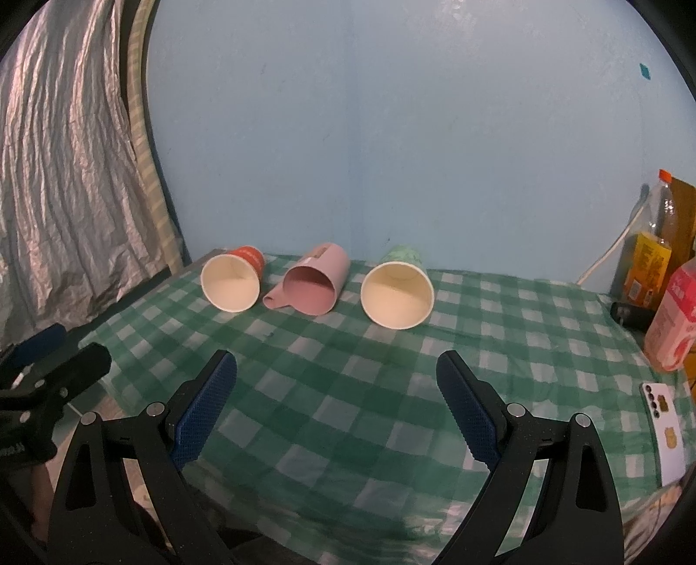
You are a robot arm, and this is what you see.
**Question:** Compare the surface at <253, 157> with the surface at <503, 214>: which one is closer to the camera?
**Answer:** The surface at <503, 214>

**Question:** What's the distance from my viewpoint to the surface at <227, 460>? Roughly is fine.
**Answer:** 18 cm

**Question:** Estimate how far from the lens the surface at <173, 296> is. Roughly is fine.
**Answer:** 41 cm

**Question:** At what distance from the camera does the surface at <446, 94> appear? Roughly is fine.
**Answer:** 30 cm

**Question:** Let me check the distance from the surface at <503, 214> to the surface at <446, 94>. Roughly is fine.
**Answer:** 21 cm

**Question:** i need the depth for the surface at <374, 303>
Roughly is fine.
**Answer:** 33 cm

